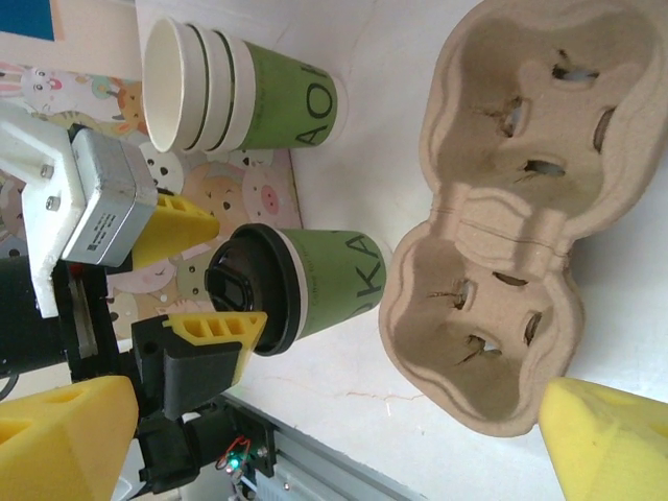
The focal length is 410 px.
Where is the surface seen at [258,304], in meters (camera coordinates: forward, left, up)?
(0.242, 0.043, -0.032)

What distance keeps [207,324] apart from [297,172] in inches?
9.38

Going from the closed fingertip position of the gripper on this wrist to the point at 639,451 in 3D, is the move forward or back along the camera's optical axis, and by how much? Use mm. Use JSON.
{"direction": "back", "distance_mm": 29}

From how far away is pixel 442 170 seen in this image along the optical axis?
0.724ft

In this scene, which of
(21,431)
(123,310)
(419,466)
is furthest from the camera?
(419,466)

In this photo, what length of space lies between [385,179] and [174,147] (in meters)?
0.155

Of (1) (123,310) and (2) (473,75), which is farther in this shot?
(1) (123,310)

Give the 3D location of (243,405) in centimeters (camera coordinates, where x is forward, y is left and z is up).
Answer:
(56.0, 12.1, -21.2)

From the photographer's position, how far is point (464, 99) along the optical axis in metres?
0.208

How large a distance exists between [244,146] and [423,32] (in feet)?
0.492

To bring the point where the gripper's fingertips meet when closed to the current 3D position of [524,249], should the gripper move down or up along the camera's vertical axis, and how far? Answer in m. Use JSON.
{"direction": "up", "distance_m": 0.034}

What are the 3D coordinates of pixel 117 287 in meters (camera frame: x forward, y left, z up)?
(0.294, 0.155, -0.027)

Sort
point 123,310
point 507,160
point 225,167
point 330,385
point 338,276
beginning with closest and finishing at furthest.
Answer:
point 507,160 < point 338,276 < point 123,310 < point 225,167 < point 330,385

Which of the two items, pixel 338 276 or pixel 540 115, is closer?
pixel 540 115

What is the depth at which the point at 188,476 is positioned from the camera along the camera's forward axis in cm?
48.9

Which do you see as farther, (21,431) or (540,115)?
(540,115)

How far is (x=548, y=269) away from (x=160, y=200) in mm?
223

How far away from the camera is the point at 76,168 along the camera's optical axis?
158 millimetres

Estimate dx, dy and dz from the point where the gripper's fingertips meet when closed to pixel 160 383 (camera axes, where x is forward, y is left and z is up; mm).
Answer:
(93, 80, -27)

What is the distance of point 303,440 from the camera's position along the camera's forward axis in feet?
1.477

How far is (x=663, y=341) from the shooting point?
0.194 metres

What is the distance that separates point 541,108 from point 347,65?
179 millimetres

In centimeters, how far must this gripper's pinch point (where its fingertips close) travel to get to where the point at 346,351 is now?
29.0

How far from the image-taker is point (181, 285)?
0.323 metres

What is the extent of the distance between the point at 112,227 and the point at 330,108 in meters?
0.212

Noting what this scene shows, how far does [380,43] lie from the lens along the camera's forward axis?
311 millimetres

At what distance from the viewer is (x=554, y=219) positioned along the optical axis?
0.182 meters
